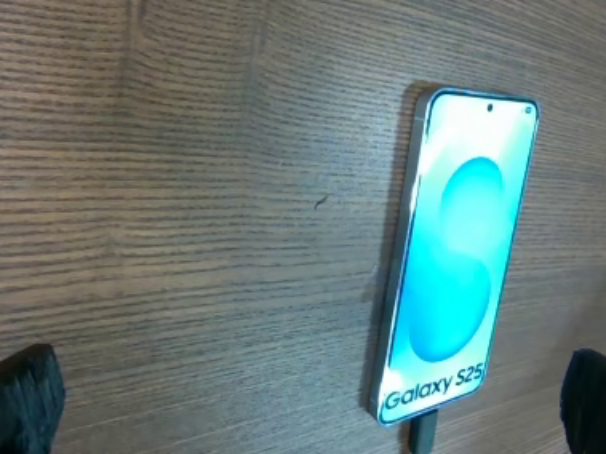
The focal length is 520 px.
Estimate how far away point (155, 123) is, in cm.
14.2
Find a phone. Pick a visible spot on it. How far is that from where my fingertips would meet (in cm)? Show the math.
Where the fingertips would meet: at (315, 373), depth: about 9.5 cm
Phone: at (474, 127), depth: about 20.7 cm
Ahead = object depth - fingertip depth = 20.7 - 9.5 = 11.2 cm
Right of the fingertips: about 6.2 cm
Down from the fingertips: about -5.9 cm
Straight-line distance = sqrt(ahead^2 + right^2 + down^2) = sqrt(11.2^2 + 6.2^2 + (-5.9)^2) = 14.1 cm
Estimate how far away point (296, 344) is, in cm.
19.3
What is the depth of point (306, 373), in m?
0.199
